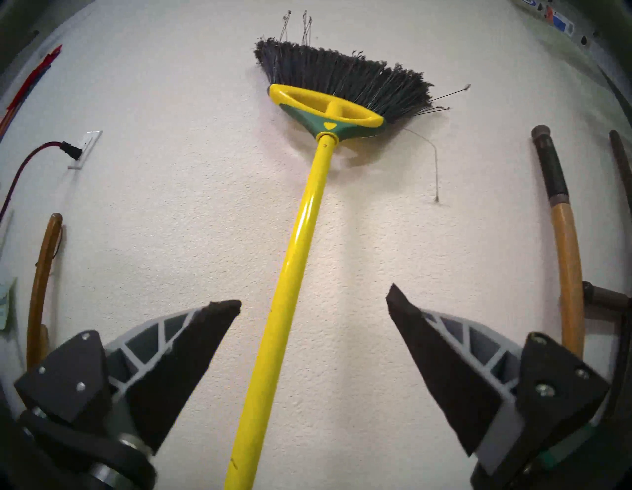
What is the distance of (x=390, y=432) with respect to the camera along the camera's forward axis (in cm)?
27.7

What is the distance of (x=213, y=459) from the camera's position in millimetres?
279

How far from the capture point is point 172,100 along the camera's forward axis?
1.656 ft

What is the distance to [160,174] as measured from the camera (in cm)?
43.6

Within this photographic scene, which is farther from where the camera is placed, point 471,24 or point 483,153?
point 471,24

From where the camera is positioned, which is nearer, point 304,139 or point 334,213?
point 334,213

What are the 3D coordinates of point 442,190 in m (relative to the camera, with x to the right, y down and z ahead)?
(0.211, -0.082, 0.377)

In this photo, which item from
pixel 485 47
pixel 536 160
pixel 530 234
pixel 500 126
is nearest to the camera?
pixel 530 234

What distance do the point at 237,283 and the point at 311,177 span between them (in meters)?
0.190

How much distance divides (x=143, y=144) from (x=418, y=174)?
1.815ft

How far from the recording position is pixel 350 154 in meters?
0.412

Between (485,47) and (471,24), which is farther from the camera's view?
(471,24)

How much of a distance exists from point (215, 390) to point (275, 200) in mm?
298

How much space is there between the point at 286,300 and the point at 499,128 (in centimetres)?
51.0

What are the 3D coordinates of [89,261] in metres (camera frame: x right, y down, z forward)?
(-0.424, 0.040, 0.392)

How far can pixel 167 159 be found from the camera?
44.6 cm

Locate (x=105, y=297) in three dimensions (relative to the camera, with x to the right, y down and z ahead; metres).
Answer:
(-0.361, 0.099, 0.367)

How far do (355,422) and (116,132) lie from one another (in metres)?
0.751

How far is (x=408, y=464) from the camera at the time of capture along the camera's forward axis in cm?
26.0

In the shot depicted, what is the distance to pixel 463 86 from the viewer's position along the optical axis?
44.8 centimetres

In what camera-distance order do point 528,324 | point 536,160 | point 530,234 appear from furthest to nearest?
point 536,160, point 530,234, point 528,324

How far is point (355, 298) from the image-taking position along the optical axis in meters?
0.336

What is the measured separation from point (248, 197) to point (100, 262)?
306 mm
